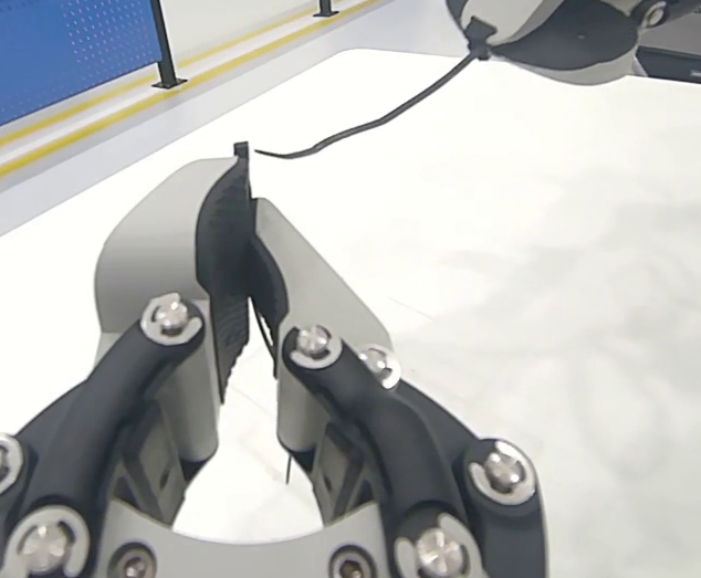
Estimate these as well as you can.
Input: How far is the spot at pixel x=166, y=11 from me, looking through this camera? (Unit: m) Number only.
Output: 2.28
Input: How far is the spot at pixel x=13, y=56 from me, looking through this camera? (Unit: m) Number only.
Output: 1.71
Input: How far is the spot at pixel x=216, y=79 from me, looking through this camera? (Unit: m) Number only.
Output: 2.50
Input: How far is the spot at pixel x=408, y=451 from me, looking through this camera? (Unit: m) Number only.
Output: 0.08
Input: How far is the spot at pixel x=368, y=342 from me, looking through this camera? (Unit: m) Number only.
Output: 0.10
